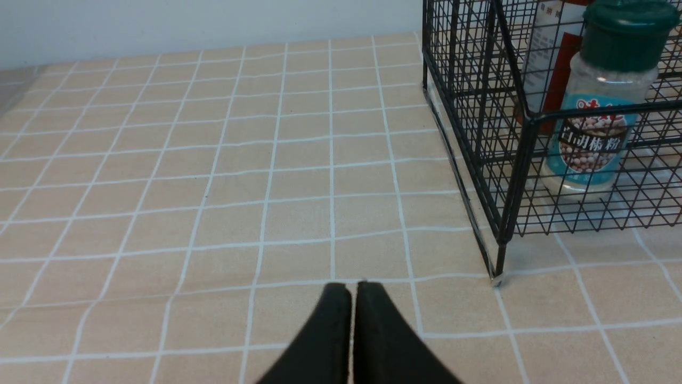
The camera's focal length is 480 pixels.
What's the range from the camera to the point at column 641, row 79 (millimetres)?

Somewhere near 228 millimetres.

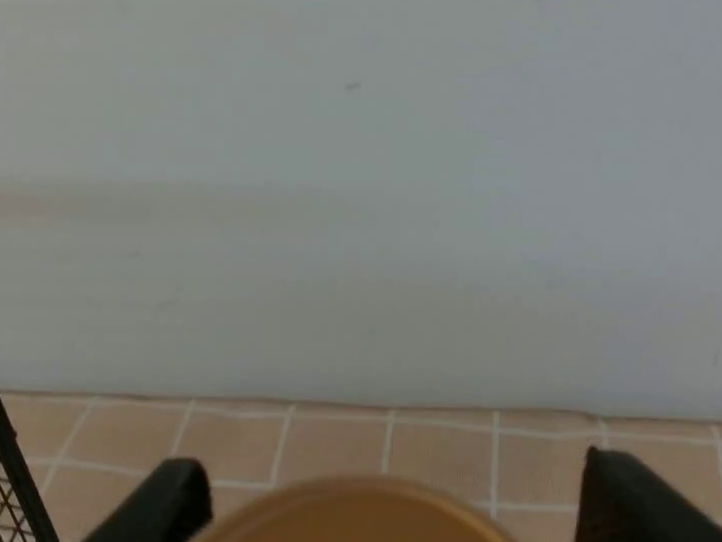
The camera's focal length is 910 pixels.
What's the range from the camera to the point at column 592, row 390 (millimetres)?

Somewhere near 419 millimetres.

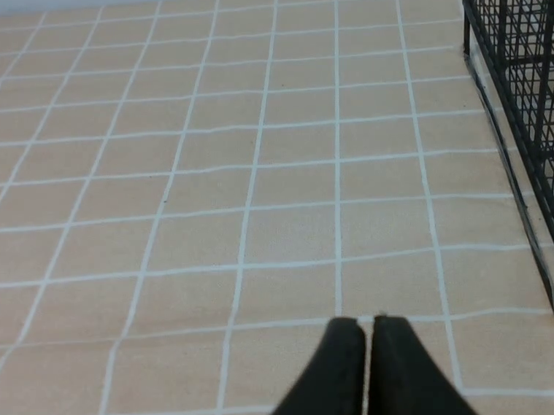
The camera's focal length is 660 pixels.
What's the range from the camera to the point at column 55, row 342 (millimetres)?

Somewhere near 309 millimetres.

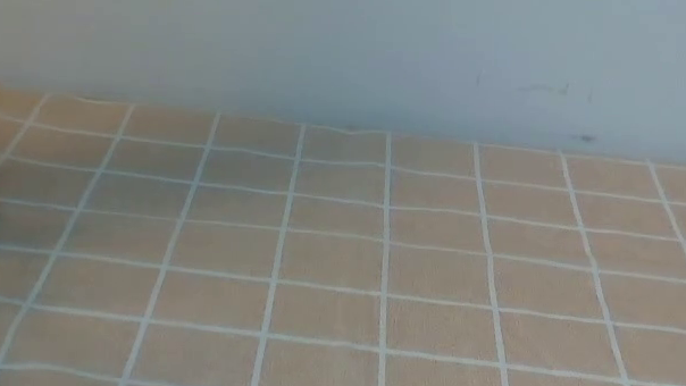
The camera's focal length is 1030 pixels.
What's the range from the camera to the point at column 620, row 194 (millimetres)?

Somewhere near 522 millimetres.

